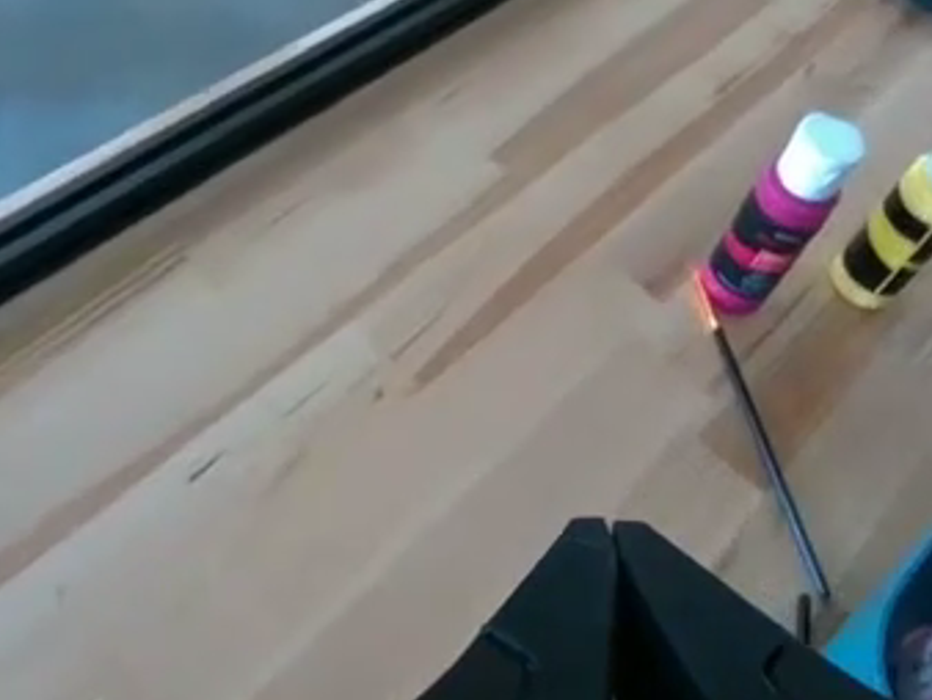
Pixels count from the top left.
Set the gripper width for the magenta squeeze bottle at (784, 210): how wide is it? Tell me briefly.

31 millimeters wide.

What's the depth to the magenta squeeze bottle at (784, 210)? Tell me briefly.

Close to 362 millimeters.

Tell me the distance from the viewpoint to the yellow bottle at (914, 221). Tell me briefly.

Maybe 388 millimeters.

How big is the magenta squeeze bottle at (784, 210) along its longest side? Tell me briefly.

I'd put the magenta squeeze bottle at (784, 210) at 100 millimeters.

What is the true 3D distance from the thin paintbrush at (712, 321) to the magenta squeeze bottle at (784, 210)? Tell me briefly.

My estimate is 67 millimeters.

